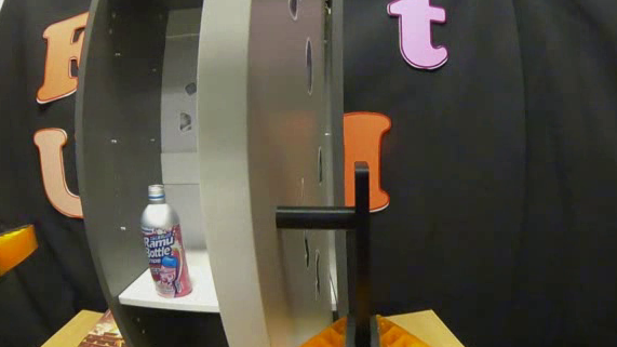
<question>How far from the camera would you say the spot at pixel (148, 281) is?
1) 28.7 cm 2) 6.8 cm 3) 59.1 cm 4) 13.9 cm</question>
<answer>3</answer>
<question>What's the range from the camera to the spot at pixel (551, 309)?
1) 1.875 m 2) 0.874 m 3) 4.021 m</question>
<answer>2</answer>
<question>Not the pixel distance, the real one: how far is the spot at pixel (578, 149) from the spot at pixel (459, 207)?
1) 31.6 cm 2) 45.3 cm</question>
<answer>2</answer>
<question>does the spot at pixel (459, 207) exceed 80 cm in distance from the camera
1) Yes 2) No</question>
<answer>1</answer>
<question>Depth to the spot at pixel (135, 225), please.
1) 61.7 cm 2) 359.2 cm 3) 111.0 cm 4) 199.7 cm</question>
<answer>1</answer>
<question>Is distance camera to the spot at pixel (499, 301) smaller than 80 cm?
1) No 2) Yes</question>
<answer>1</answer>
